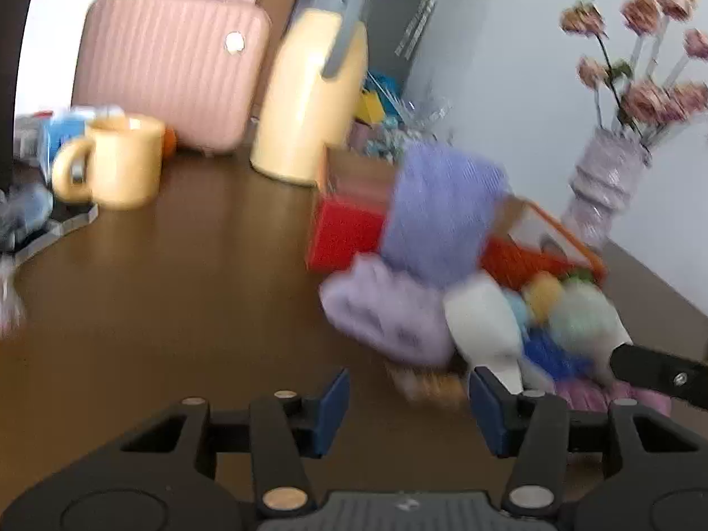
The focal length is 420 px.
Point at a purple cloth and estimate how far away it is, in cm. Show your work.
Position in the image: (383, 308)
Opposite edges: (329, 277), (453, 345)
Size in pixels = √((453 − 329)² + (345 − 277)²) = 141 px
Actual size ≈ 10.4 cm
Depth = focal length × actual size ÷ size in pixels = 420 × 10.4 ÷ 141 = 31.0 cm
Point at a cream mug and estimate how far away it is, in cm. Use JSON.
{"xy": [119, 150], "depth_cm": 33.6}
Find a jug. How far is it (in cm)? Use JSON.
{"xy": [311, 101], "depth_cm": 53.7}
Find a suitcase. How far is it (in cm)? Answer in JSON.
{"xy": [176, 53], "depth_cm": 47.7}
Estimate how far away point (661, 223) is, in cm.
87.1
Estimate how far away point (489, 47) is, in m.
1.85
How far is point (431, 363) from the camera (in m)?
0.30
